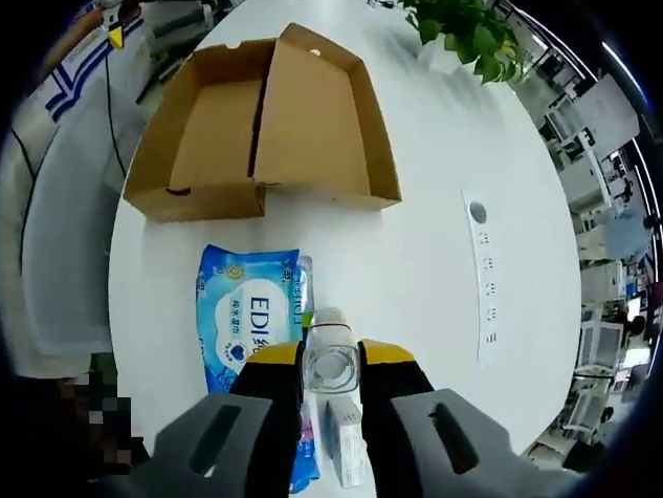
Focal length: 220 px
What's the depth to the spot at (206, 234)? About 243 mm from the camera.
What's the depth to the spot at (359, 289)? About 257 mm from the camera.
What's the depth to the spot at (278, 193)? About 267 mm from the camera.
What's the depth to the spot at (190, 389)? About 199 mm from the camera.
